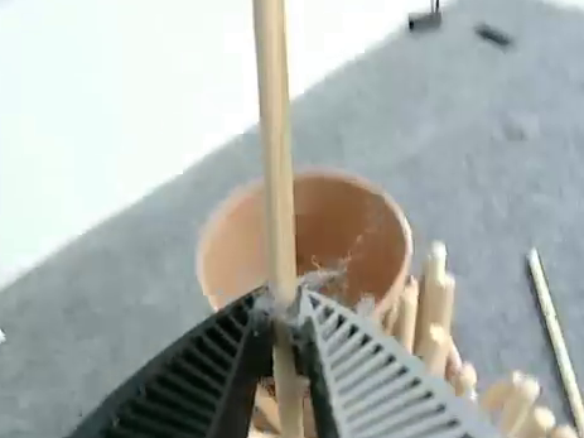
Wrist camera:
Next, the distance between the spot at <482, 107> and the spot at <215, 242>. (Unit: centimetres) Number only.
36.8
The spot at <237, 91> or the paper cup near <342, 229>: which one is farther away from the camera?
spot at <237, 91>
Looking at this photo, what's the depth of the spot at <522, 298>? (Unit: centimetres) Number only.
36.4
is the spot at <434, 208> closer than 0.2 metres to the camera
no
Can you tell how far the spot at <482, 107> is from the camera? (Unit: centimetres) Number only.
51.1
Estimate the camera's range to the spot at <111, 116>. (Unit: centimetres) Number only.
45.9
